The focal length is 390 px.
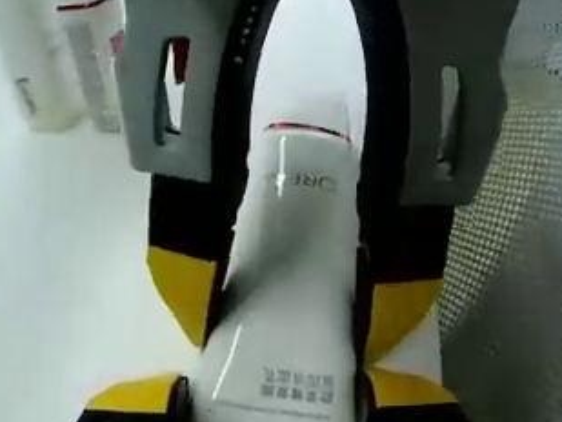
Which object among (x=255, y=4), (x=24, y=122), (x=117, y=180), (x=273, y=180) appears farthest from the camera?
(x=24, y=122)

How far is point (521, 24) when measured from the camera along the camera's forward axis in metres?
0.178

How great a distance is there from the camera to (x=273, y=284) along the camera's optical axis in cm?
12.6

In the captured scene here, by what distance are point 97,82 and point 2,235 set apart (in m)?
0.097

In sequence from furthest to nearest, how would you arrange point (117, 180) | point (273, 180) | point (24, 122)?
point (24, 122) → point (117, 180) → point (273, 180)

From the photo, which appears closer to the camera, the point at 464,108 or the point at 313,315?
the point at 464,108

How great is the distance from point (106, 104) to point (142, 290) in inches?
4.50

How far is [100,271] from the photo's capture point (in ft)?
0.498

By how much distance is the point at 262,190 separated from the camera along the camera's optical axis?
0.147 meters

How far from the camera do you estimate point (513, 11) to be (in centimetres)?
6.4

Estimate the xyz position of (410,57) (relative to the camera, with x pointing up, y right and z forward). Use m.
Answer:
(0.032, 0.028, 0.074)

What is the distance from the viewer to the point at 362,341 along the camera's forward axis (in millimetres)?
115

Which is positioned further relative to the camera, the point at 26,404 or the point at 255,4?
the point at 26,404

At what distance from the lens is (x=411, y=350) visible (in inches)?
5.40

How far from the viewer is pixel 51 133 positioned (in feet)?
0.701

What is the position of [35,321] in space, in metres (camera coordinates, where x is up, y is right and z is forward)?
(-0.047, -0.101, 0.132)

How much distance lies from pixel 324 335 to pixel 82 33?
7.00 inches

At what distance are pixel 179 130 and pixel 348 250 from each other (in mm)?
79

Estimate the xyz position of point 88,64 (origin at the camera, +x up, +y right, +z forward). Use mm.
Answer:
(78, -102, 177)

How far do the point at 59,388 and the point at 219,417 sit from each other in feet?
0.212

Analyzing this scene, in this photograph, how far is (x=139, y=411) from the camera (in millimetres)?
77

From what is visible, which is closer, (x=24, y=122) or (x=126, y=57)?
(x=126, y=57)
